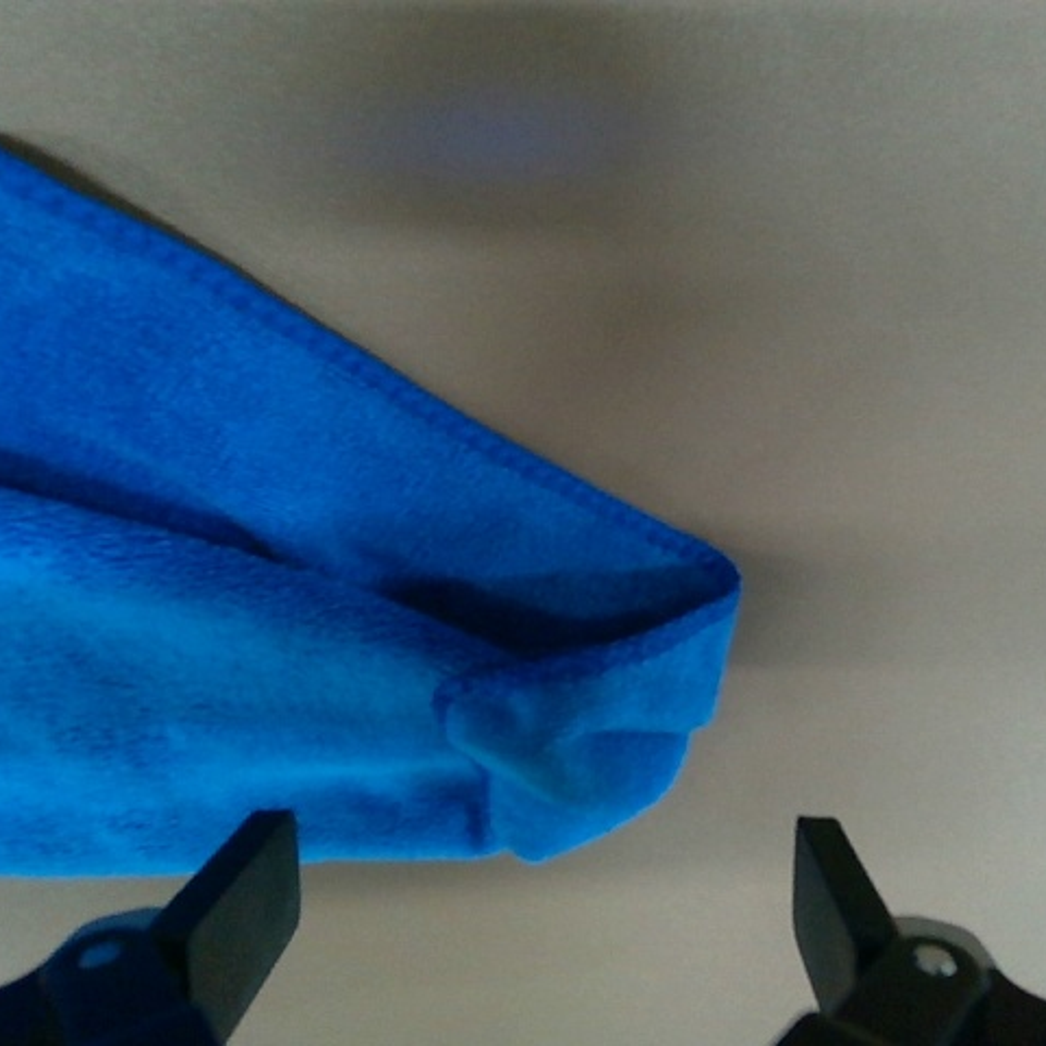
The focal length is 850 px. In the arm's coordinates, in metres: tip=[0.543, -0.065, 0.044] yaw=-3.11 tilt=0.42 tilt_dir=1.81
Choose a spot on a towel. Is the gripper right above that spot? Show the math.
Towel: pixel (558, 720)
Where the gripper would land: (552, 806)
Gap right in the image ≈ 0.003 m
Gap up in the image ≈ 0.021 m
Image right, in the arm's axes = (cos(yaw), sin(yaw)) = (cos(-3.11), sin(-3.11)) = (-1.000, -0.032)
Image up, in the arm's axes = (-sin(yaw), cos(yaw)) = (0.032, -1.000)
Move = gap right × image right + gap up × image up = 0.003 × (-1.000, -0.032) + 0.021 × (0.032, -1.000) = (-0.002, -0.021) m
Goal = tip + move = (0.543, -0.065) + (-0.002, -0.021) = (0.541, -0.086) m
Length of the move = √((-0.002)² + (-0.021)²) = 0.021 m
Lined up (within 0.02 m)? 0.021 ≥ 0.02, so no
